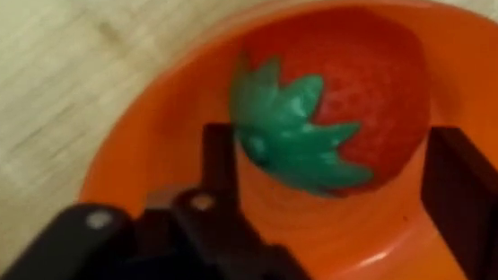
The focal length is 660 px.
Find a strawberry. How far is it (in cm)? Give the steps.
Pixel: (329, 83)
Edges: (231, 113), (428, 94)
Apparent size = √((428 - 231)² + (113 - 94)²) = 198 px
Real size ≈ 4.6 cm
Distance = focal length · real size / apparent size = 660 · 4.6 / 198 = 15.3 cm
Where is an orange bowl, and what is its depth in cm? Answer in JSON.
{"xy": [362, 239], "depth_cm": 19.4}
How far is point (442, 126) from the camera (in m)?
0.177
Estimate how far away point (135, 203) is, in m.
0.170
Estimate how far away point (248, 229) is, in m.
0.113
